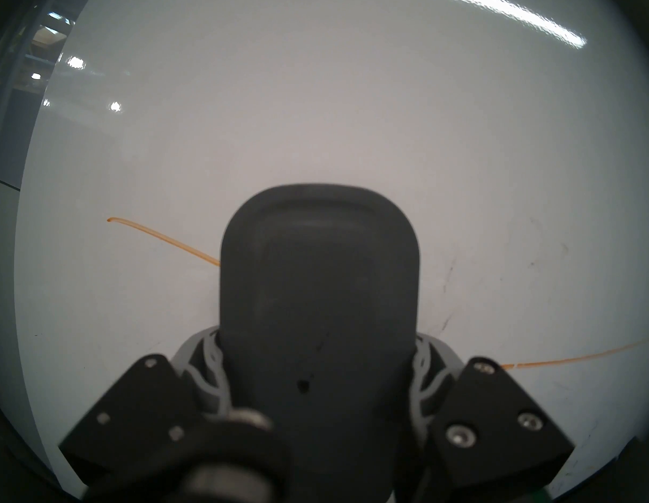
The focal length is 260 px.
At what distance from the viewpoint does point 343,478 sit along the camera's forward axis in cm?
9.9

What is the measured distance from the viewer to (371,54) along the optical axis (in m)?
0.20

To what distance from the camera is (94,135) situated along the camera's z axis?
19.7 centimetres

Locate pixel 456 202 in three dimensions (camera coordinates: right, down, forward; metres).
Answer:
(0.102, -0.038, 0.196)

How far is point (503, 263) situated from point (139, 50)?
1.227ft

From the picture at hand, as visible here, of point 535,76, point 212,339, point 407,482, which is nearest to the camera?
point 407,482

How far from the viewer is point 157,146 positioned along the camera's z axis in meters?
0.20

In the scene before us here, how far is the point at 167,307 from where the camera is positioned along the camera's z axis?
0.653 ft

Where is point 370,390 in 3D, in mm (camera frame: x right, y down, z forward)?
(18, 55, 100)

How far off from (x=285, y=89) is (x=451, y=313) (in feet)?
0.71

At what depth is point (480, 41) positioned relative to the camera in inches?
7.50

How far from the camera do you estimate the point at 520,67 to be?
0.19 meters

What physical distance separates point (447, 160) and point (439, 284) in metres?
0.10

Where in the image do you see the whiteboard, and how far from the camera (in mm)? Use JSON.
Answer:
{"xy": [312, 115], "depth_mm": 195}

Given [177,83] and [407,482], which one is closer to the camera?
[407,482]

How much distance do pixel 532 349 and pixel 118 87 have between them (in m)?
0.44

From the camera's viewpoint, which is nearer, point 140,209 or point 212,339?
point 212,339

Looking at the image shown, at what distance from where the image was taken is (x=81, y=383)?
0.664ft

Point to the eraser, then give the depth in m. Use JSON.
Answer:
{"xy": [319, 282], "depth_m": 0.098}
